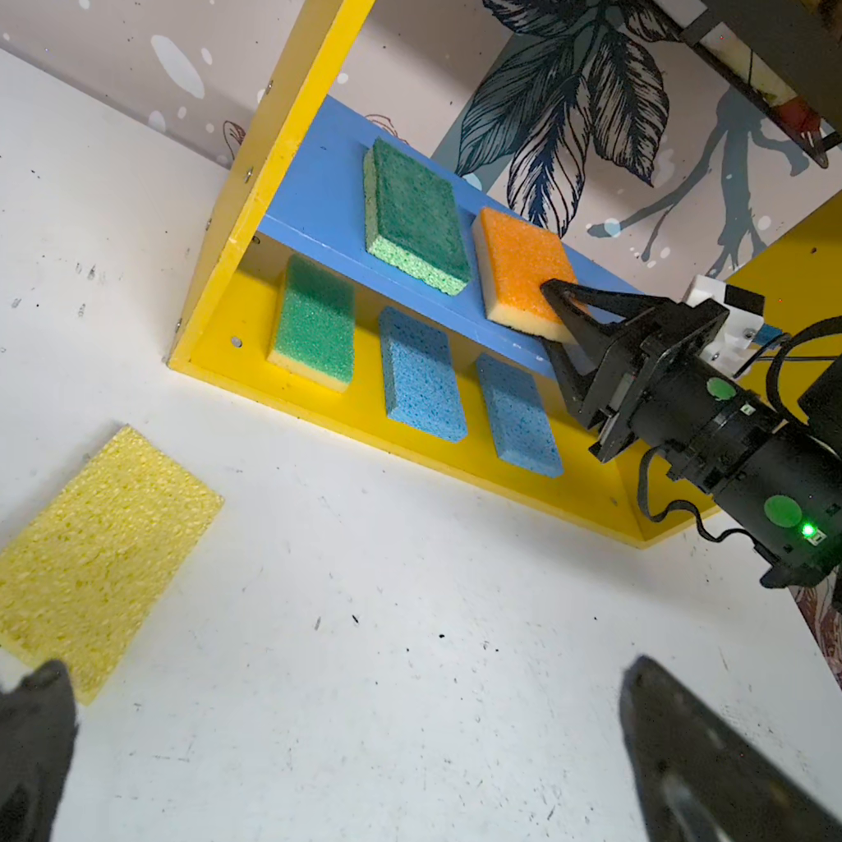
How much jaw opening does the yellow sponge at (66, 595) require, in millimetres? about 72 mm
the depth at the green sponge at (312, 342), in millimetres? about 447 mm
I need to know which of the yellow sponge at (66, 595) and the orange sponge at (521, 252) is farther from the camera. the orange sponge
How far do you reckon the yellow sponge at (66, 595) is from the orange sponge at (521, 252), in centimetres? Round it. about 36 cm
